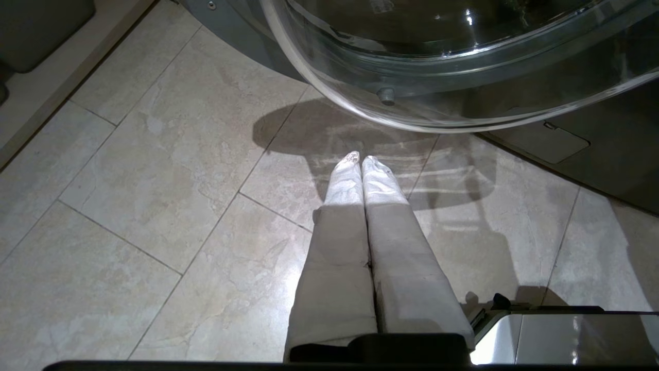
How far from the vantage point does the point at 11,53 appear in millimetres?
729

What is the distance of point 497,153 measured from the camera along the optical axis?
792 mm

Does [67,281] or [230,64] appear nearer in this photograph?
[67,281]

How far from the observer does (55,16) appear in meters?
0.76

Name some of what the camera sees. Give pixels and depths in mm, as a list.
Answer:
- floor [154,180]: 756 mm

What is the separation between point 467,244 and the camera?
72.4 centimetres

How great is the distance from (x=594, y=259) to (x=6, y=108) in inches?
53.36

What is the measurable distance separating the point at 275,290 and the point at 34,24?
79.0 centimetres

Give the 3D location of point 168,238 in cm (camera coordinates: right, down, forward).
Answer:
(-35.0, 10.3, 71.6)

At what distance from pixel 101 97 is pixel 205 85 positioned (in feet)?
0.84

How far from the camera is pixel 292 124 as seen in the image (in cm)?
80.7

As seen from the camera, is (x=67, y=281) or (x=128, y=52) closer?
(x=67, y=281)

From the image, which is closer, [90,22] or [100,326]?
[100,326]

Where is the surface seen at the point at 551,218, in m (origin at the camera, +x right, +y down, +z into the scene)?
(0.495, 0.062, 0.745)

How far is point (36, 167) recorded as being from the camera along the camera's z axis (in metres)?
0.76

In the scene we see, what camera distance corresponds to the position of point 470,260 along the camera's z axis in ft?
2.34

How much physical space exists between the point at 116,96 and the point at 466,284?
0.93m

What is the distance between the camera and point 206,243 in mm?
714
